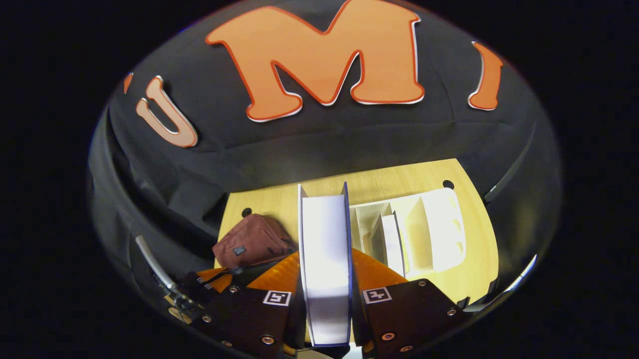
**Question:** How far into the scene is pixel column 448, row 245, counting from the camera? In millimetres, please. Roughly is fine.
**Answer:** 281

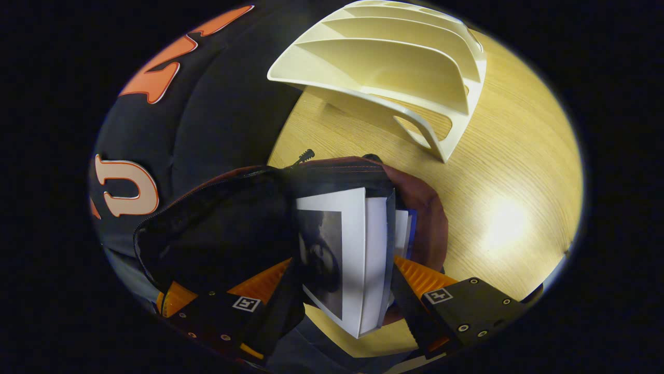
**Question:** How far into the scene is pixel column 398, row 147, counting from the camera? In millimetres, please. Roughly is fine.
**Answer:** 254

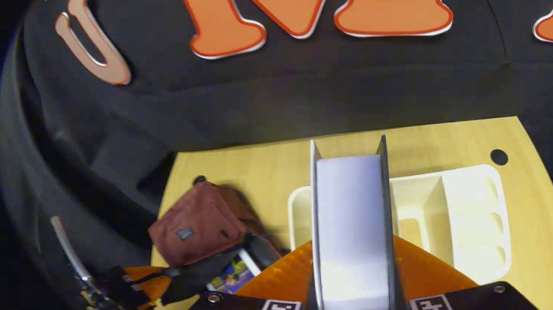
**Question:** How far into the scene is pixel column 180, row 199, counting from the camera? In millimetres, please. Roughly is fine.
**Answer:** 607

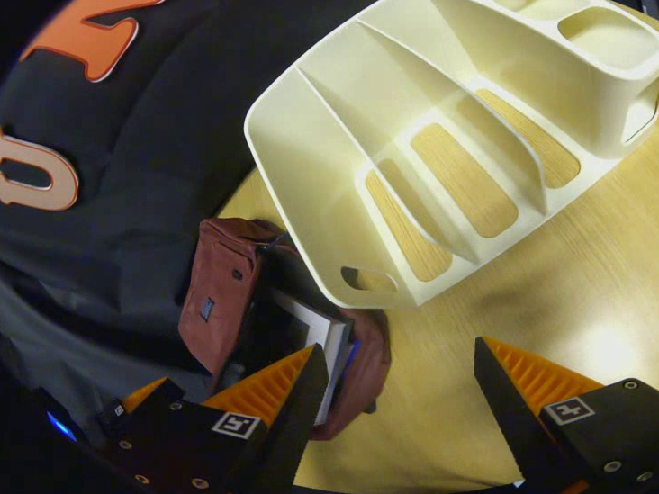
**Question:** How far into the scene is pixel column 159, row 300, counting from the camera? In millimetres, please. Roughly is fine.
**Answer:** 770

